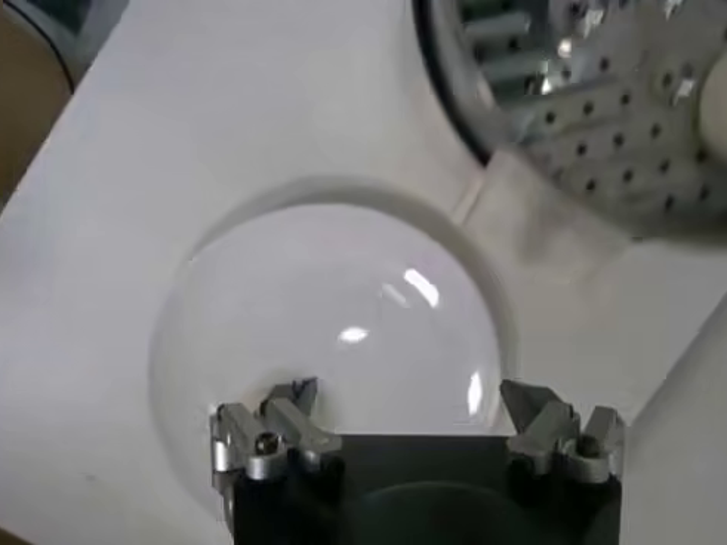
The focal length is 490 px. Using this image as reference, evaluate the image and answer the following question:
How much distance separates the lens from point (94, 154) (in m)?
0.419

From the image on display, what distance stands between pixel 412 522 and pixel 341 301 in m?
0.315

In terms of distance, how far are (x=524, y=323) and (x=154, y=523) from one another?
0.401 m

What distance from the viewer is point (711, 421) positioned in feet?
1.477

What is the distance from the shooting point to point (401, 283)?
0.437 metres

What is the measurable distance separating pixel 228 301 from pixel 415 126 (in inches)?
8.82

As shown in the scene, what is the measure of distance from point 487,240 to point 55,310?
390 mm

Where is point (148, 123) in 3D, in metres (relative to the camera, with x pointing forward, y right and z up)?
(0.417, -0.181, 0.126)

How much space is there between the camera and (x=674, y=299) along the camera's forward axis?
0.462 meters

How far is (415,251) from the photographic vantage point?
1.414ft

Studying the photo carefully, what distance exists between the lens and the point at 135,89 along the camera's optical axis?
1.356 ft

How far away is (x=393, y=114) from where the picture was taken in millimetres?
425

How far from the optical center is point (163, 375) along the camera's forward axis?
1.453ft

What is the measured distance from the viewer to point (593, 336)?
1.518ft

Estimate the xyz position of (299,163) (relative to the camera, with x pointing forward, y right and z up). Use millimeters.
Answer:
(427, -55, 95)

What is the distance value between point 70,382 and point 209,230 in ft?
0.612

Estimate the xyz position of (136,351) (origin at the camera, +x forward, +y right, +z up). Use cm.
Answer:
(44.3, -20.2, -7.1)

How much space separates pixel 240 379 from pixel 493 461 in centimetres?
33.5
